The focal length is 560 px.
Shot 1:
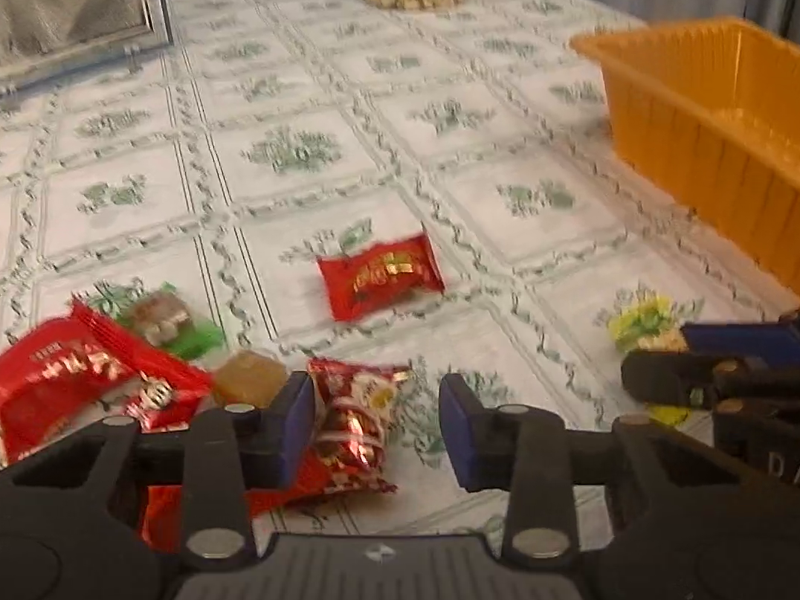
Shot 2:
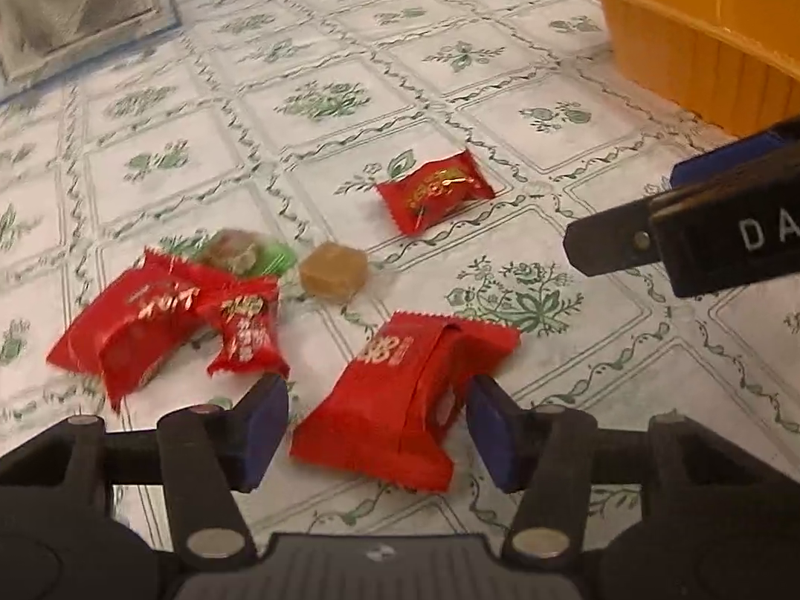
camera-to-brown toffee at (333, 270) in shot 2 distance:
20 centimeters
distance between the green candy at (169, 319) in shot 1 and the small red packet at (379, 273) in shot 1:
8 centimeters
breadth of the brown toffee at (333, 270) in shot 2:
3 centimeters
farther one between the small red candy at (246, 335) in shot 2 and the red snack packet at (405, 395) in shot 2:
the small red candy
